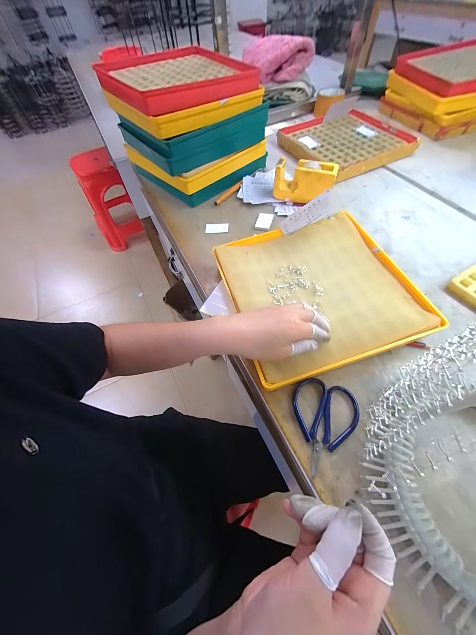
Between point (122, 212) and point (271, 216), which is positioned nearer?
point (271, 216)

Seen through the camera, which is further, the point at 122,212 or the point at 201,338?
the point at 122,212

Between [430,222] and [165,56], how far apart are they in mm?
737

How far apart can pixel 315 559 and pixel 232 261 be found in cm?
36.5

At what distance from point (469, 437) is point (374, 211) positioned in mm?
457

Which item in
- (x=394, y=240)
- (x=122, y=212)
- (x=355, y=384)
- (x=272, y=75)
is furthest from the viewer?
(x=122, y=212)

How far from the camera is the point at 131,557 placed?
26.9 cm

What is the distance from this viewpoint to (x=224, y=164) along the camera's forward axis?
21.92 inches

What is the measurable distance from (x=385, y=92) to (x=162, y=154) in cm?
80.5

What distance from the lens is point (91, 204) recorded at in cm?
147.2

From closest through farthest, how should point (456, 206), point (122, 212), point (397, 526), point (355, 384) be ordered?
point (397, 526) < point (355, 384) < point (456, 206) < point (122, 212)

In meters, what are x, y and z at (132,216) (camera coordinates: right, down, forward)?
(-0.773, -0.733, 1.726)

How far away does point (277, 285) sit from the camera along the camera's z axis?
38.7cm

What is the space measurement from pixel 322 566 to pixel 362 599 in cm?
3.6

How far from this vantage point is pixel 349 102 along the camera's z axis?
70.4 centimetres

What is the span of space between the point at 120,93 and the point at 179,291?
63.0 cm

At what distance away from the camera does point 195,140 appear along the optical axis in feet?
1.593

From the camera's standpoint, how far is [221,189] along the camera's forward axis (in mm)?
598

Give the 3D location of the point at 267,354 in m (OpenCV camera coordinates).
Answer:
(0.034, 0.043, 0.270)

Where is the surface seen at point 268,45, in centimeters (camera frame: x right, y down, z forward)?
(10.2, -91.6, 81.2)

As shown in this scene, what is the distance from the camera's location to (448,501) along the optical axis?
25.3cm

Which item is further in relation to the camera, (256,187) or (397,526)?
(256,187)

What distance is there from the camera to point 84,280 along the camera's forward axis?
5.669ft
